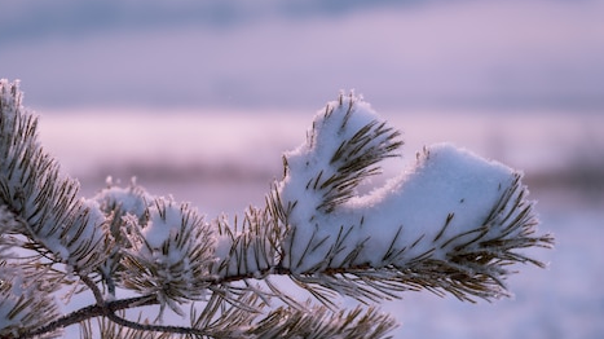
range to the clump of snow at (389, 210):
76.4 centimetres
the point at (477, 262) depth estimate:
76.1 centimetres
depth of the point at (441, 268):
76.3 centimetres
direct distance the clump of snow at (389, 210)–the point at (345, 162):
4.3 centimetres
the point at (336, 131) distance from viewpoint:
77.6 centimetres
3D distance between the point at (477, 262) and the point at (336, 131):
12.8 centimetres
